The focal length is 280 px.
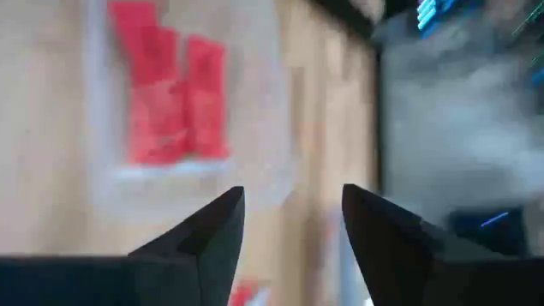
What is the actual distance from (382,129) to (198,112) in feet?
1.112

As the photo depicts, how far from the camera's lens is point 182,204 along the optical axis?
27.1 cm

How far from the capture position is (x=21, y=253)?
198 millimetres

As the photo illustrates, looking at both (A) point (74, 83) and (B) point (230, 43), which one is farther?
(B) point (230, 43)

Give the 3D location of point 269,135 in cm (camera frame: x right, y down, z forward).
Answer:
(-0.3, -2.1, 34.7)

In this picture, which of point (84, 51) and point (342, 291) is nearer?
point (84, 51)

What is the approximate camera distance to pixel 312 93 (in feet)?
1.328

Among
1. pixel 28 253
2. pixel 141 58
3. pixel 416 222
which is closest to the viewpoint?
pixel 416 222

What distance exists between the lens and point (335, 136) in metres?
0.418

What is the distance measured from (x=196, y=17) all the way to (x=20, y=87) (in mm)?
182

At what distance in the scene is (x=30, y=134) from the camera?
0.701 feet

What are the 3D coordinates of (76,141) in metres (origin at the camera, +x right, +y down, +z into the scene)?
(-0.164, -0.009, 0.230)

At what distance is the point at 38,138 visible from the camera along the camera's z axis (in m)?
0.216

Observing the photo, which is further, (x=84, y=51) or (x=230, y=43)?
(x=230, y=43)

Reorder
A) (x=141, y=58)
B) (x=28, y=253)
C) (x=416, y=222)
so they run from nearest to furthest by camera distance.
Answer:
(x=416, y=222) < (x=28, y=253) < (x=141, y=58)

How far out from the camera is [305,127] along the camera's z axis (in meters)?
0.385

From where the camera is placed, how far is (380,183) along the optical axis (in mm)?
465

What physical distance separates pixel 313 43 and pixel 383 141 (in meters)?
0.210

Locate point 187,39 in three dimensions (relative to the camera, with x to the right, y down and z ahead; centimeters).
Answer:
(-9.3, -12.4, 30.4)

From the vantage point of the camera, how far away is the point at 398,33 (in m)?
0.554

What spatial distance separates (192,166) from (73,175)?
0.329ft

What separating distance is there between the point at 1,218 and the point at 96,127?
9.1cm
